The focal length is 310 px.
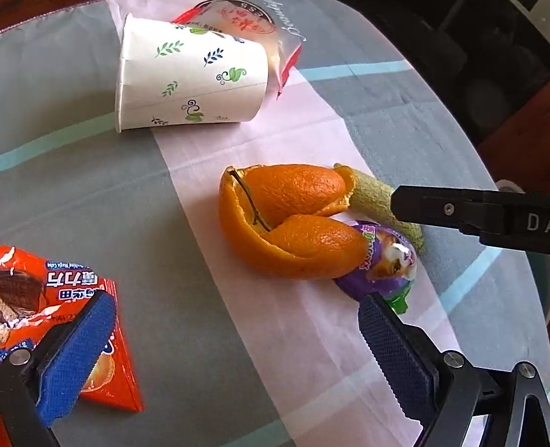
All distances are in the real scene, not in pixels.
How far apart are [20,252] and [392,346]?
13.9 cm

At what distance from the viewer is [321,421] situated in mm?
139

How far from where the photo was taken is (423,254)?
0.655ft

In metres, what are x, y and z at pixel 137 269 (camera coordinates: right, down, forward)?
(-0.069, 0.024, 0.142)

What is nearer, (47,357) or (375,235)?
(47,357)

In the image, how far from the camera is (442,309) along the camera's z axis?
0.188 metres

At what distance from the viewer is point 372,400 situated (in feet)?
0.495

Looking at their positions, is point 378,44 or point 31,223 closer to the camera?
point 31,223

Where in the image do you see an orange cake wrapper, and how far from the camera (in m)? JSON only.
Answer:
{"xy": [10, 311], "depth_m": 0.082}

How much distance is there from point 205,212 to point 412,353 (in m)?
0.125

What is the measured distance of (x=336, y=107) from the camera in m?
0.227

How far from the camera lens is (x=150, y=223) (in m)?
0.153

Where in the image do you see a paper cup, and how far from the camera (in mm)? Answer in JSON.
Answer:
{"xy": [189, 77], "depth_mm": 136}

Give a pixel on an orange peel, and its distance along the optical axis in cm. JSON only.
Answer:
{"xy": [284, 222], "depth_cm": 14.6}

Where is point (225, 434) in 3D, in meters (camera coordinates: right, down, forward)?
(-0.021, 0.105, 0.124)

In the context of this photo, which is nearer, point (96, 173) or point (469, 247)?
point (96, 173)

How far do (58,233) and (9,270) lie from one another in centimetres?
5.7

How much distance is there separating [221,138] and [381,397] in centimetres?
18.6

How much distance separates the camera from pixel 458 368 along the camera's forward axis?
0.067 meters

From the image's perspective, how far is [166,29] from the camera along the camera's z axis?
0.411 feet
